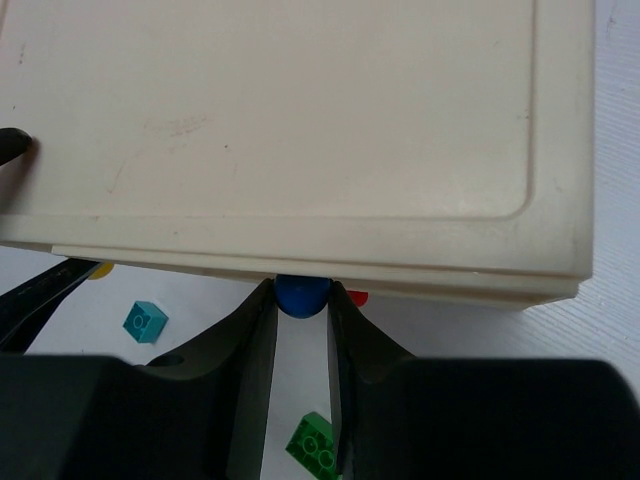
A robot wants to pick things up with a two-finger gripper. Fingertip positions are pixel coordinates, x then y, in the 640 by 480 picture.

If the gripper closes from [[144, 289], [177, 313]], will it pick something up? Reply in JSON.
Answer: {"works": false, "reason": "slips"}

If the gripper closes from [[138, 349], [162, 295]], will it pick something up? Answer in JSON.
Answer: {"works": true}

